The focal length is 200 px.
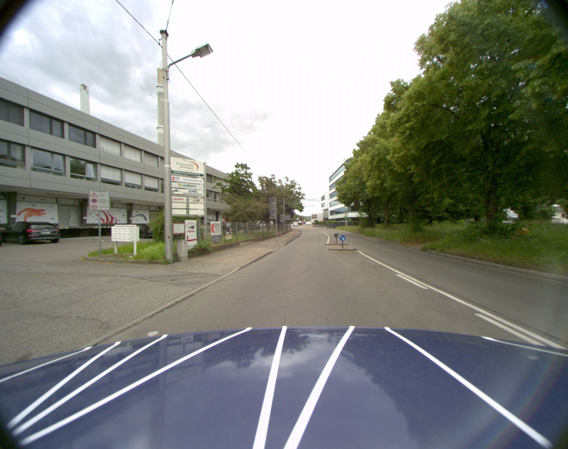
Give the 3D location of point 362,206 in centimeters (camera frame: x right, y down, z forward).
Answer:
(1340, -343, 3431)

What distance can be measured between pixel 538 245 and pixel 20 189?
3298cm

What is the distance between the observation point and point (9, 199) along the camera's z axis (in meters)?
17.2

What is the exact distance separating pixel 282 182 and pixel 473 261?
2005 inches

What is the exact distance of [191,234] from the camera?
9761 mm

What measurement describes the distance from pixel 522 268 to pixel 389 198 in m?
17.4

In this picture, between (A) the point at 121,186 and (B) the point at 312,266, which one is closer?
(B) the point at 312,266

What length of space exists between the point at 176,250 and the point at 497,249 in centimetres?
1399

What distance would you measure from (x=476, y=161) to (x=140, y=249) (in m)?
18.1

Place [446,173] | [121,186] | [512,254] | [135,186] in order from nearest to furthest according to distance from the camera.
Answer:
[512,254], [446,173], [121,186], [135,186]

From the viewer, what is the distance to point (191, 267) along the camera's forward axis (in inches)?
324

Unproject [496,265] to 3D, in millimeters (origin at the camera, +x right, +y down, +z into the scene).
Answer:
(8587, 1574, 8094)

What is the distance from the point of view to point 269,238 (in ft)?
81.1

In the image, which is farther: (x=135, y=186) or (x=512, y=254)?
(x=135, y=186)

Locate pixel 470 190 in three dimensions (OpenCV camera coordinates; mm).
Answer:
(12412, -2422, 13350)

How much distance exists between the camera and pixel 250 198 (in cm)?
2270

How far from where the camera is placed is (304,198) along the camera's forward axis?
5675 cm

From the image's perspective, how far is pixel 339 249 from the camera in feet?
46.5

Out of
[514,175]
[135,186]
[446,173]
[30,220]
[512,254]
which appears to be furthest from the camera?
[135,186]

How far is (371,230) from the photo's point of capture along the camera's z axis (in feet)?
96.8

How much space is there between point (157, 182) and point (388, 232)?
101 ft

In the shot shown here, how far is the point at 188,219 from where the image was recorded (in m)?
13.1

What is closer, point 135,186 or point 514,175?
point 514,175
